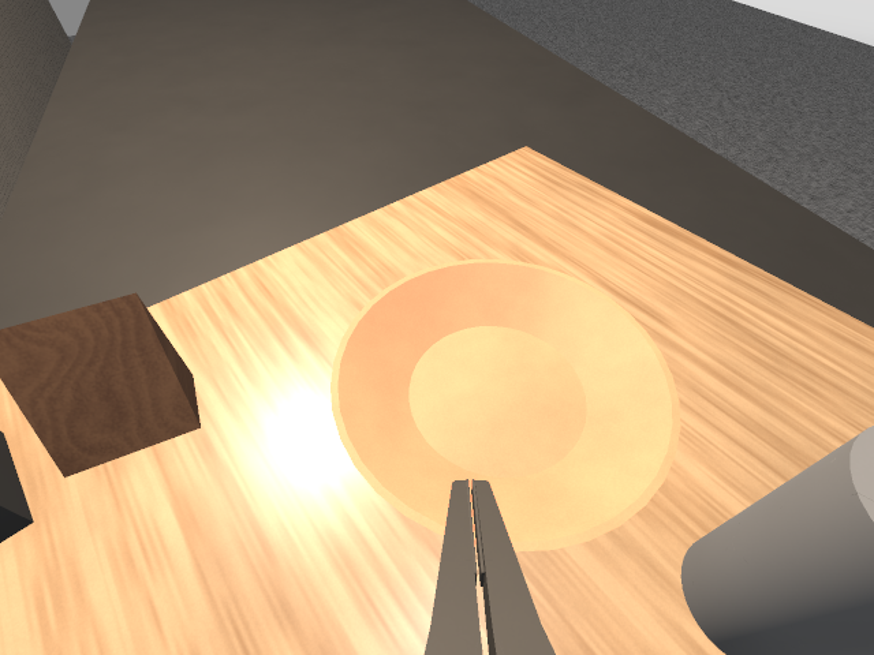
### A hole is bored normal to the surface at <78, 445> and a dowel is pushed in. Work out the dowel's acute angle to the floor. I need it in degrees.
30

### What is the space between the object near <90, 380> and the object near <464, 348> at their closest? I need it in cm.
6.2

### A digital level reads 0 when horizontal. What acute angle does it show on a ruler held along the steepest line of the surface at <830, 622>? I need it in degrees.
90

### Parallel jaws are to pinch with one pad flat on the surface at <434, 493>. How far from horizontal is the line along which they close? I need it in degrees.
56

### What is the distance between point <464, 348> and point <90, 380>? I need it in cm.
15.6

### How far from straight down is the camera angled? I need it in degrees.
41

